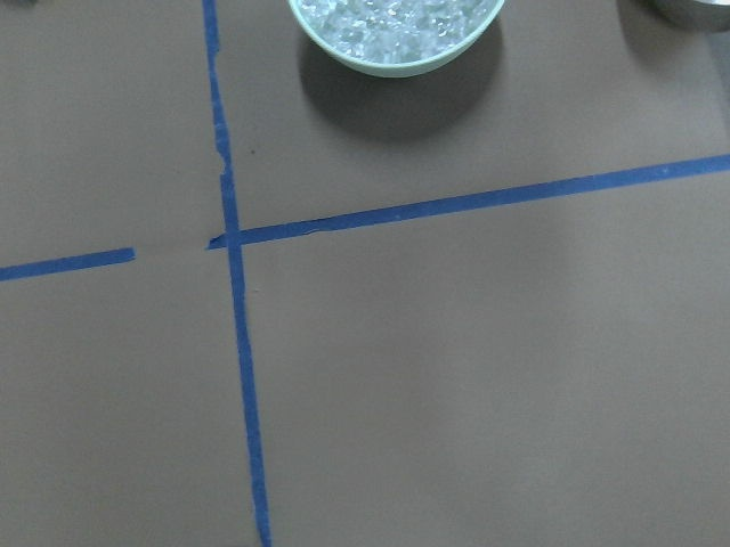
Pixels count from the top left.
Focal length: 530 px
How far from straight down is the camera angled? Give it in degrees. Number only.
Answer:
7
